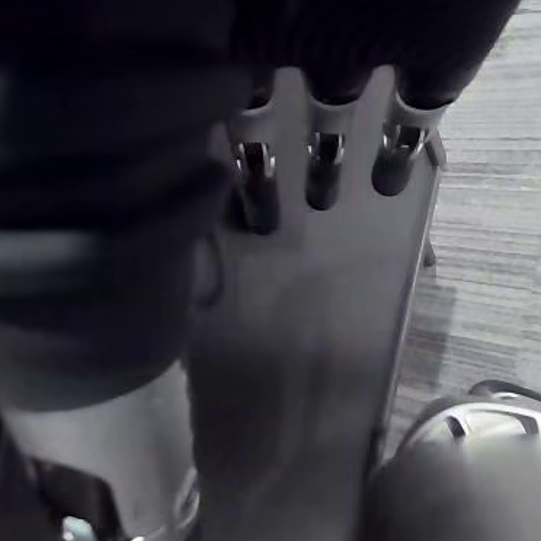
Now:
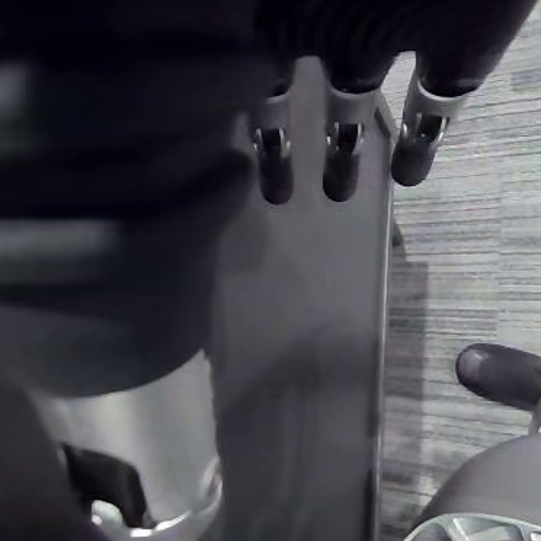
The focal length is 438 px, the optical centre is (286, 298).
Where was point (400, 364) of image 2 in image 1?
[412, 385]
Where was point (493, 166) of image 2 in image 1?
[540, 202]
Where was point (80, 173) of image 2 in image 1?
on the gripper
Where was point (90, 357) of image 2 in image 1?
on the gripper
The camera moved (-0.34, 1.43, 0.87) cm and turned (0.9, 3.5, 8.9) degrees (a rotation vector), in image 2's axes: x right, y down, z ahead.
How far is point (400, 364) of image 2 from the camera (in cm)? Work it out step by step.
Same point in image 1: (412, 385)
Lens distortion: small
With the camera's turn undone = (412, 385) rotated by (-0.9, -3.5, -8.9) degrees = (396, 372)
Parallax in y = 372 − 364 = 8 px, too small to triangulate
Depth ≈ 67.2 cm
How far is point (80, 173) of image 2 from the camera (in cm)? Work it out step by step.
Same point in image 1: it moves with the camera, so can't triangulate
Depth ≈ 4.9 cm
